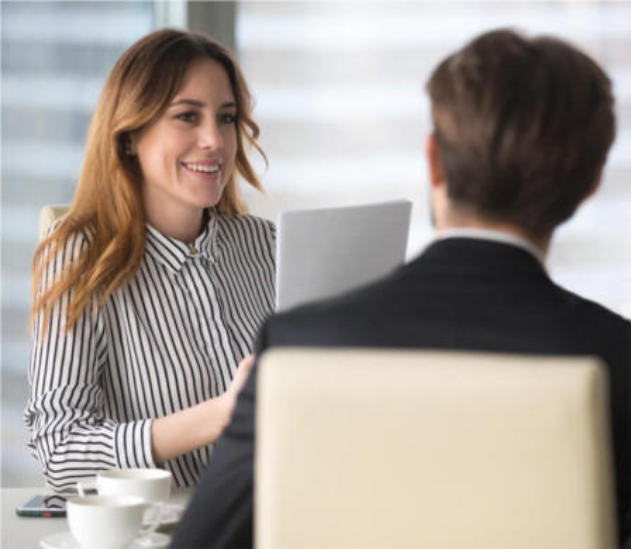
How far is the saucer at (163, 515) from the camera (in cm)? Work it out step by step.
Edge pixels: (144, 516), (180, 517)
True span ≈ 4.3 cm
Apparent span = √((180 - 144)² + (517 - 516)²) = 36 px
Focal length ≈ 2780 px
Depth = focal length · true span / apparent span = 2780 · 4.3 / 36 = 332.1 cm
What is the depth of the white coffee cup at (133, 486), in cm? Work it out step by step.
Edge pixels: (95, 483), (171, 486)
True span ≈ 8.9 cm
Apparent span = √((171 - 95)² + (486 - 483)²) = 76 px
Depth = focal length · true span / apparent span = 2780 · 8.9 / 76 = 325.6 cm
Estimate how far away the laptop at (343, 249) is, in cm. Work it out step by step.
Edge pixels: (275, 255), (406, 255)
True span ≈ 16.4 cm
Apparent span = 406 - 275 = 131 px
Depth = focal length · true span / apparent span = 2780 · 16.4 / 131 = 348.0 cm
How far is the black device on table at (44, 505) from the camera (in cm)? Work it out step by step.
Edge pixels: (16, 509), (65, 509)
True span ≈ 6.1 cm
Apparent span = 65 - 16 = 49 px
Depth = focal length · true span / apparent span = 2780 · 6.1 / 49 = 346.1 cm
